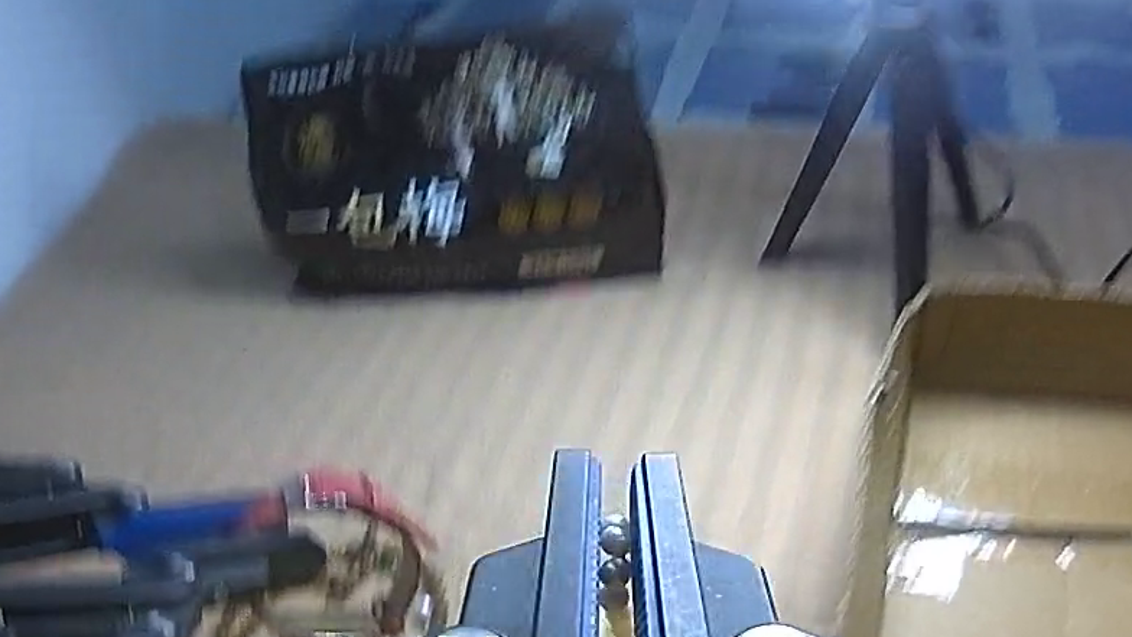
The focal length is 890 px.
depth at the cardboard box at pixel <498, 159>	48.9 cm
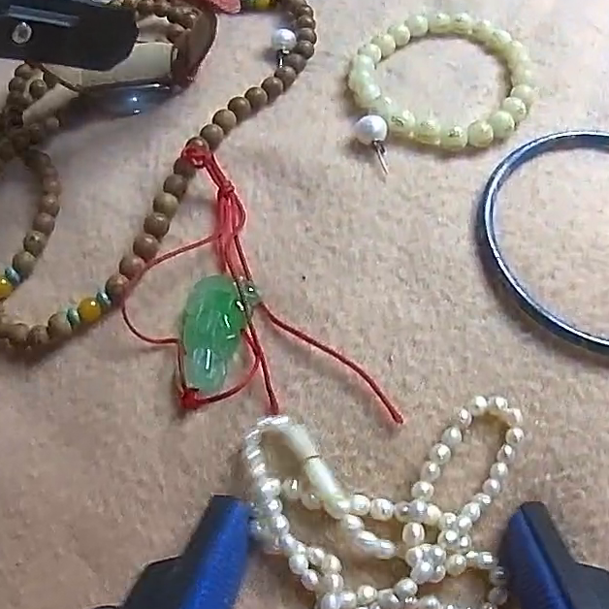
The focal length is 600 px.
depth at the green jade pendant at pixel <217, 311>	13.9 cm
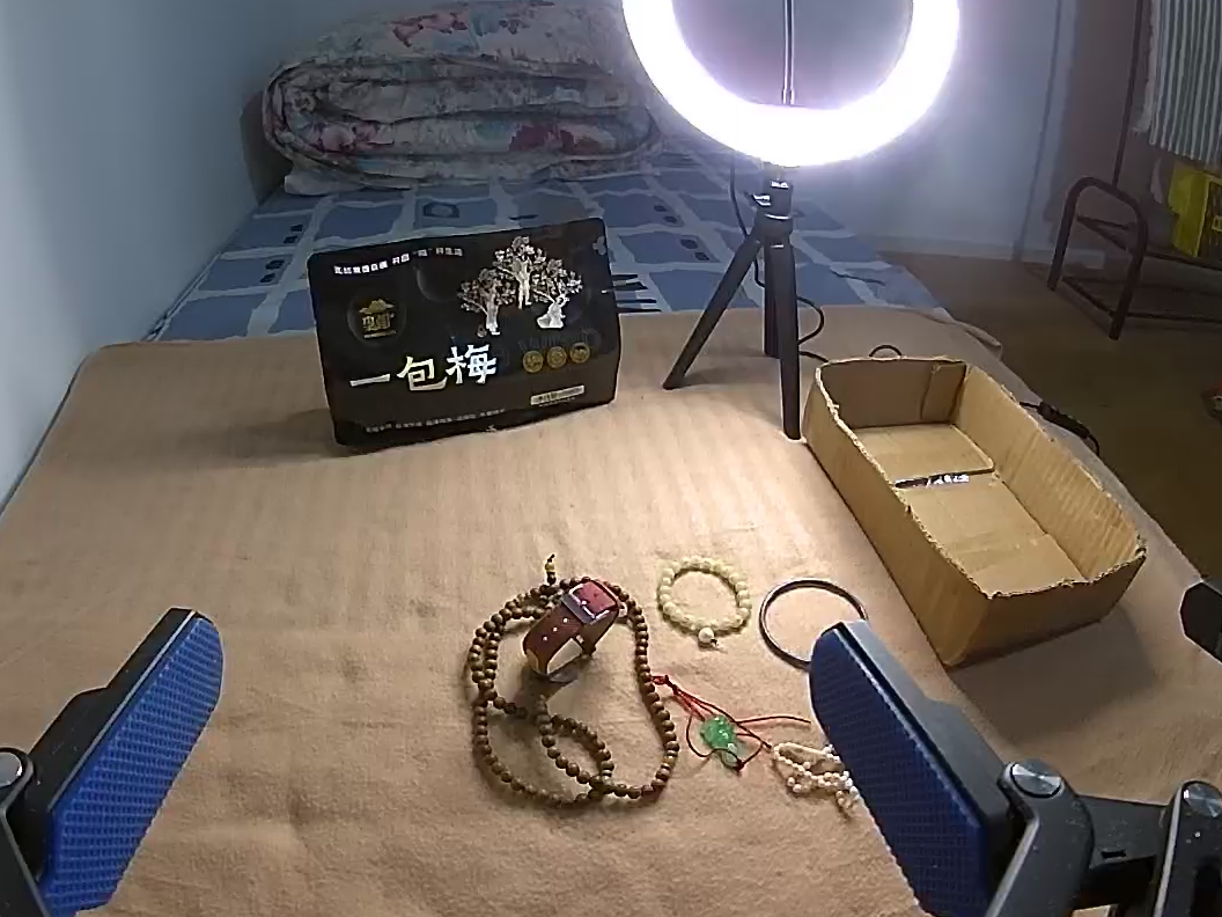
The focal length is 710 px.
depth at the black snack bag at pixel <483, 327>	54.5 cm
